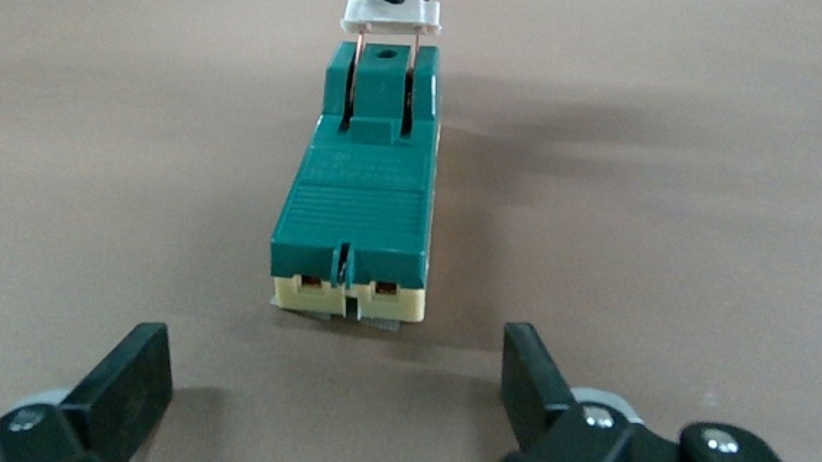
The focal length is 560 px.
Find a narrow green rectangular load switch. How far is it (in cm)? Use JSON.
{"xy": [352, 238], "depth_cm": 15.6}
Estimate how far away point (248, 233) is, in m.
0.199
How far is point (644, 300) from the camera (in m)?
0.174
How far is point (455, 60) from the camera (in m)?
0.334
